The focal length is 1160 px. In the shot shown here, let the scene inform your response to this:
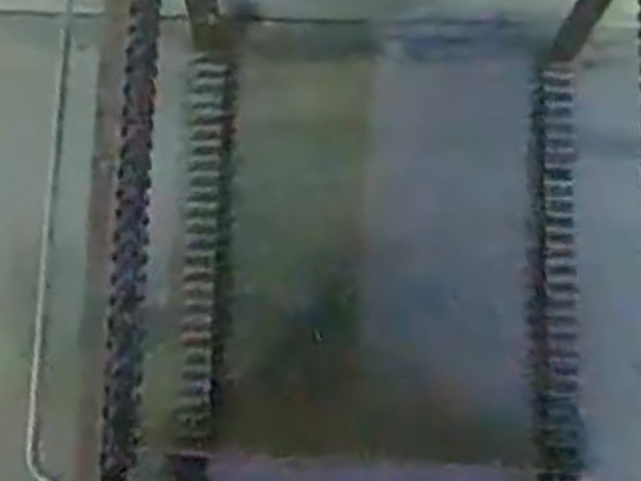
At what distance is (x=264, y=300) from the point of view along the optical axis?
0.949 metres

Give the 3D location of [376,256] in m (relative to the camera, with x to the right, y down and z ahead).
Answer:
(0.046, 0.013, 0.966)

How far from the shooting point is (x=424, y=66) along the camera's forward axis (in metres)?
0.953

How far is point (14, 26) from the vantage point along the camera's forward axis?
3.014 ft

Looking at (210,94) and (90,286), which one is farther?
(210,94)

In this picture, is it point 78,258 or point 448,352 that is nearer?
point 78,258

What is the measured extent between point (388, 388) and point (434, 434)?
0.052 metres

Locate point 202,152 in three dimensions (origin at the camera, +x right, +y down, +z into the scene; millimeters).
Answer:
(-97, -72, 945)

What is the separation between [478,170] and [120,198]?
0.367m

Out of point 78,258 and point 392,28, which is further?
point 392,28

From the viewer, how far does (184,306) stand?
0.905m

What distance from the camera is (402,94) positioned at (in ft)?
3.146

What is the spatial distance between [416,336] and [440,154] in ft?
0.494

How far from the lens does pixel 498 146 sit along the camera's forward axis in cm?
95.1

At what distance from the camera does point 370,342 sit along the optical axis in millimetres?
952

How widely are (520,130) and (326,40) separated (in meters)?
0.175

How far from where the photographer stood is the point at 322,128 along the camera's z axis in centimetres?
96.0

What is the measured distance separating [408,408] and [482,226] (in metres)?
0.159

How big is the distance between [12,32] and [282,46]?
0.219 m

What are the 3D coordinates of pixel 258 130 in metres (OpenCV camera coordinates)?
(-0.051, -0.091, 0.953)

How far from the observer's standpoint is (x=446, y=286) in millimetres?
945
